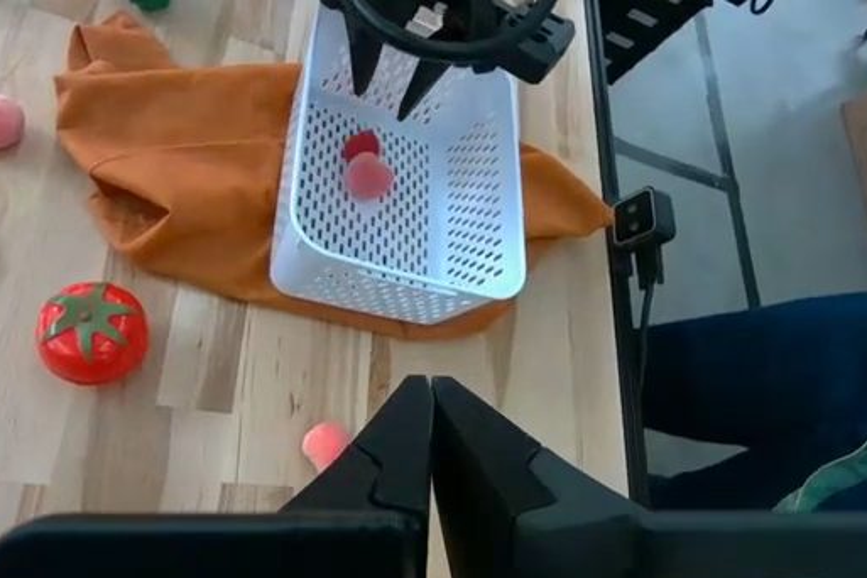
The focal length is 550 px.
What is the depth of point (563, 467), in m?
0.069
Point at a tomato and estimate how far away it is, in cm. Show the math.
Position in the image: (90, 323)
Endpoints: (92, 283), (92, 384)
Apparent size = 384 - 283 = 101 px
True size ≈ 5.2 cm
Distance from the camera = focal length × true size / apparent size = 550 × 5.2 / 101 = 28.3 cm
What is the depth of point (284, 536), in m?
0.035
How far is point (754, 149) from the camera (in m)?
2.370
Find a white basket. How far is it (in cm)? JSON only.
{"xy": [409, 256], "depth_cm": 41.0}
